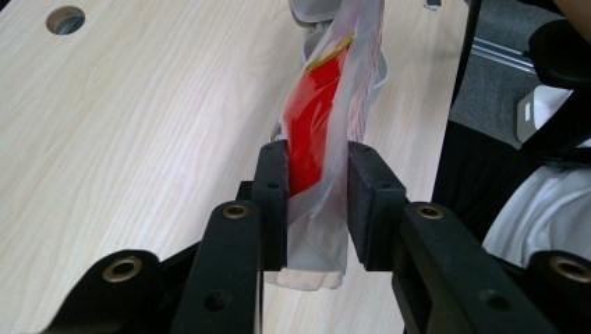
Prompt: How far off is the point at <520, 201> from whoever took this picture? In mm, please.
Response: 406 mm

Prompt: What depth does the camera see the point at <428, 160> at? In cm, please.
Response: 35.9 cm

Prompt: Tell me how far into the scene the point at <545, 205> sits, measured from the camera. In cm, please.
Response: 37.0 cm

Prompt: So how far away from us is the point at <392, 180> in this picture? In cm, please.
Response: 8.7 cm

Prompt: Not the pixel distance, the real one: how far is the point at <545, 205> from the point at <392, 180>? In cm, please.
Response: 40.1 cm

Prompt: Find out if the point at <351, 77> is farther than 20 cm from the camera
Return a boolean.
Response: false

